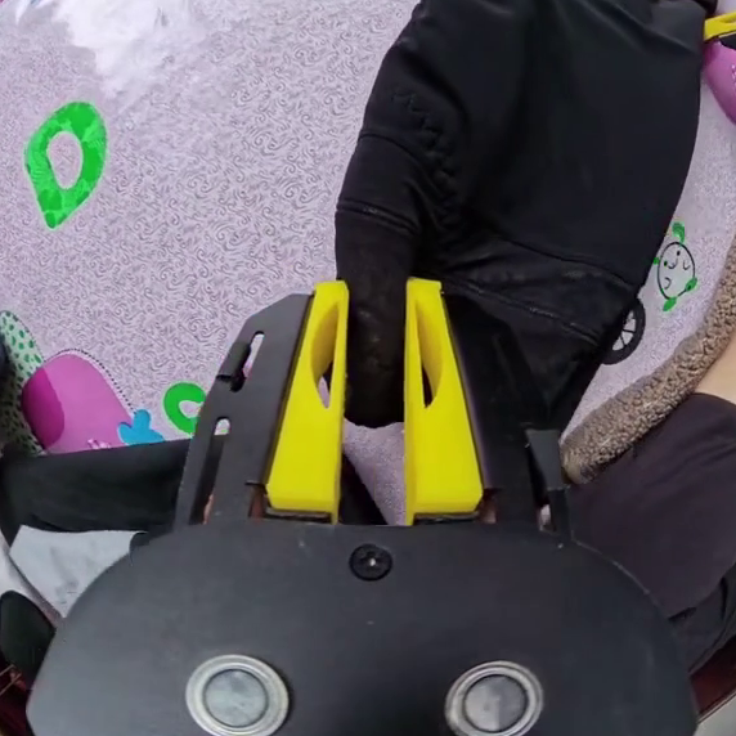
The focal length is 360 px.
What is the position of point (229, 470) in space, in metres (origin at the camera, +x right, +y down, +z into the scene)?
(-0.028, 0.022, 0.071)

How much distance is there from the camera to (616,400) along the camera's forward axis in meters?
0.273

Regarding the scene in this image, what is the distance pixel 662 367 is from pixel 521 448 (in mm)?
285

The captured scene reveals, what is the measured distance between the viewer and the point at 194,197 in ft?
0.734

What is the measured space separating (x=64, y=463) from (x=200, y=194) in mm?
248

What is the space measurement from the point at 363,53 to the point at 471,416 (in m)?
0.254

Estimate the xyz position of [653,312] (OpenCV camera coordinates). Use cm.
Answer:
(24.9, -3.5, 25.7)

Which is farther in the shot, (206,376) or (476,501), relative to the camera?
(206,376)

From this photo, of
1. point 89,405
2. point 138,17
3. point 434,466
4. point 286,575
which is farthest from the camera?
point 89,405

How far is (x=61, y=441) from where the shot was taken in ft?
1.000

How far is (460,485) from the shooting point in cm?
7.1

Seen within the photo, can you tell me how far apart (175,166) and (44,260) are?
16.5 cm

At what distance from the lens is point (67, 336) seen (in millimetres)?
263

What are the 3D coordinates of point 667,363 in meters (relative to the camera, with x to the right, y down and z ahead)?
(0.260, 0.011, 0.254)

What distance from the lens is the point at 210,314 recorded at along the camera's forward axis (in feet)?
0.836

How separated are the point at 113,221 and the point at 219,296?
111 mm

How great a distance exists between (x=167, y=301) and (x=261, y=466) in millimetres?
233

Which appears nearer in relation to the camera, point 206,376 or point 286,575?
point 286,575

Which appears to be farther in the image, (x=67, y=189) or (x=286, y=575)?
(x=67, y=189)

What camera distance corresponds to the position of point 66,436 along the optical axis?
30.2 centimetres

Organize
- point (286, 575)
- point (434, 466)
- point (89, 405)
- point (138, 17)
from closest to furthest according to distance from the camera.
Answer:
point (286, 575) → point (434, 466) → point (138, 17) → point (89, 405)

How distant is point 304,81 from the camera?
196mm

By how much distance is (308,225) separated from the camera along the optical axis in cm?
23.2
